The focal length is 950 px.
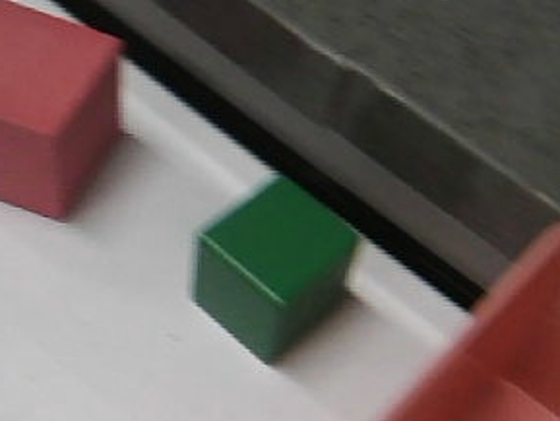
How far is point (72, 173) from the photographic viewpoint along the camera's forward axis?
41.8cm

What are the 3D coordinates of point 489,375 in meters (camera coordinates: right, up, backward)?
(0.084, -0.066, -0.374)

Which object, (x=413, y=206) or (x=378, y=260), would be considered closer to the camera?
(x=413, y=206)

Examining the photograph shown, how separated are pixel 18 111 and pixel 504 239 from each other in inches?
7.81

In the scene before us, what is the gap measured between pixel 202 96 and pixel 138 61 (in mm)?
44

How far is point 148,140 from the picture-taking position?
18.17 inches

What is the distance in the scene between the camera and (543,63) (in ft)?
1.304

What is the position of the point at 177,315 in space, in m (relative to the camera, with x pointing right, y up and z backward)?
(-0.044, -0.045, -0.409)

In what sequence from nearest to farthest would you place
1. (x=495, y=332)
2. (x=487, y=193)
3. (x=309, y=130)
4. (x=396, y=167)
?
(x=495, y=332) < (x=487, y=193) < (x=396, y=167) < (x=309, y=130)

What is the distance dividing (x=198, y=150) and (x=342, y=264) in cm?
11.3

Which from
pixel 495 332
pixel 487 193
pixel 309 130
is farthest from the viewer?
pixel 309 130

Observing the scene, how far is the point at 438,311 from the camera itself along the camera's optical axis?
424mm

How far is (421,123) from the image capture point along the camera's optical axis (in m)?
0.371

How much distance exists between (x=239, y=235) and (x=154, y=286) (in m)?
0.058

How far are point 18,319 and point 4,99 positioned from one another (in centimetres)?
8.8

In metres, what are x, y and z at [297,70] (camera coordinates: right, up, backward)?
(0.007, 0.058, -0.402)

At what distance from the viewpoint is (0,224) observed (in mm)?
422

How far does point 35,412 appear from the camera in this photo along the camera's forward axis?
1.237 ft

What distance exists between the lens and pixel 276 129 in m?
0.440

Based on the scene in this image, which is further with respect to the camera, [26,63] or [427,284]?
[427,284]

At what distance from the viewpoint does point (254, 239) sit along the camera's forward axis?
1.238 feet

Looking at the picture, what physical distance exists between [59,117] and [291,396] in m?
0.146
